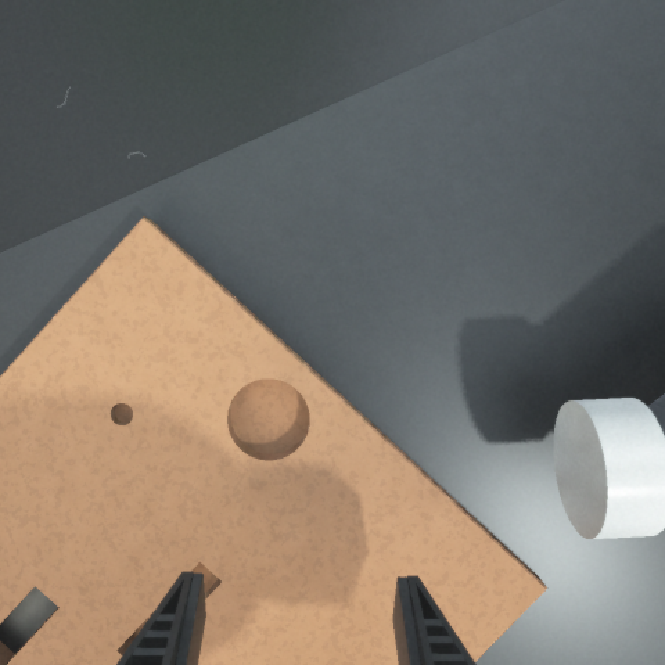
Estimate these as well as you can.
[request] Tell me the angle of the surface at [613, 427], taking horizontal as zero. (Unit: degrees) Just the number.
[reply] 48
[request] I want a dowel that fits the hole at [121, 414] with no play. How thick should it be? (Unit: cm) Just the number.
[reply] 0.6
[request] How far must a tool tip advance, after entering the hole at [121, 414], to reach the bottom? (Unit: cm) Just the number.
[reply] 0.4
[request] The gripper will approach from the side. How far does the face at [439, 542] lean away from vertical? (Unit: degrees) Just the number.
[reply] 90
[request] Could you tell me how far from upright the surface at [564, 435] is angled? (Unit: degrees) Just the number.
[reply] 0
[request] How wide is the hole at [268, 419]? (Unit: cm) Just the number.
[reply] 2.2
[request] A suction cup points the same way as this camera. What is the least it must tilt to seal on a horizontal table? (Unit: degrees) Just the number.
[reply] 4
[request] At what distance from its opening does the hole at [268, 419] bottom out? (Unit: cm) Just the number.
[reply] 0.7
